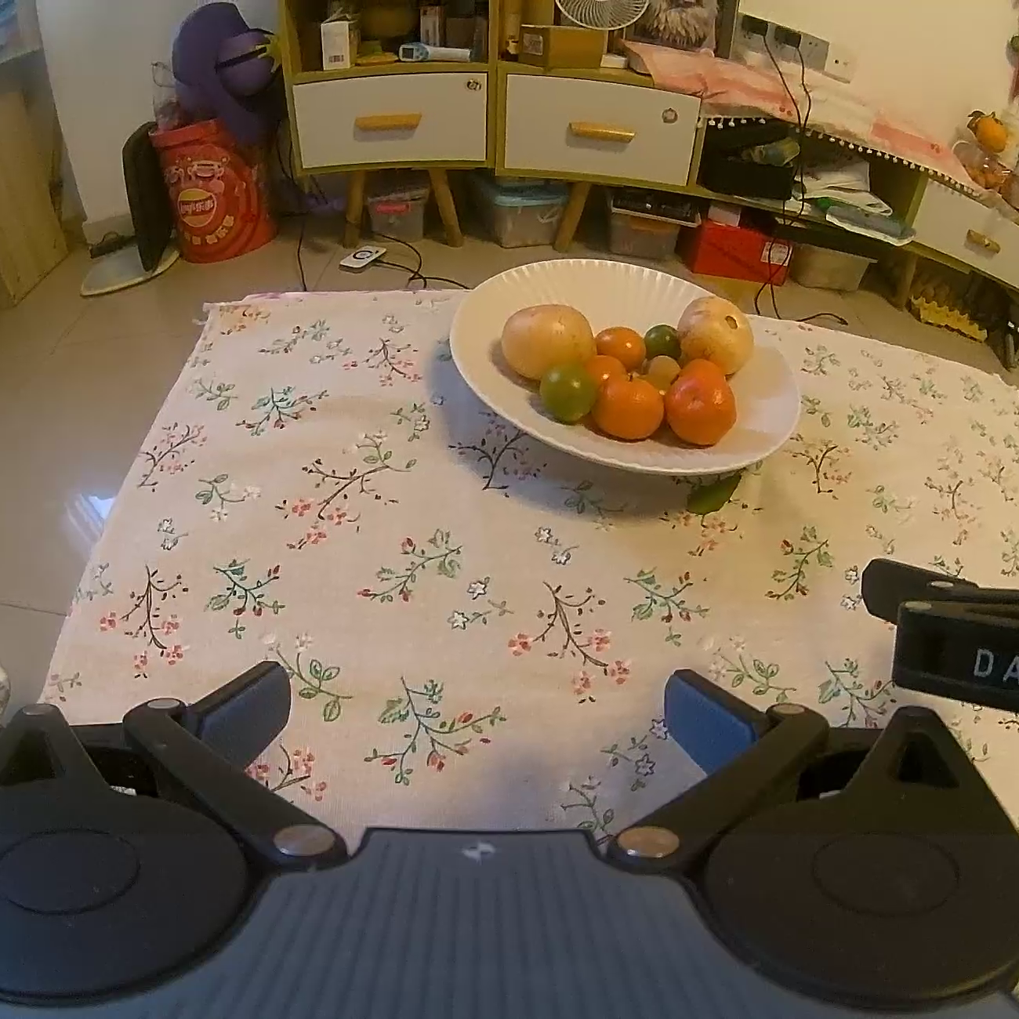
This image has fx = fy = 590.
Prompt: Looking at the picture, what's the actual width of the orange tomato @ (628, 408)? (Unit: inches)
Response: 1.4

Prompt: Need the closer of the orange tomato @ (628, 408) and the white ribbed plate to the camera.
Response: orange tomato

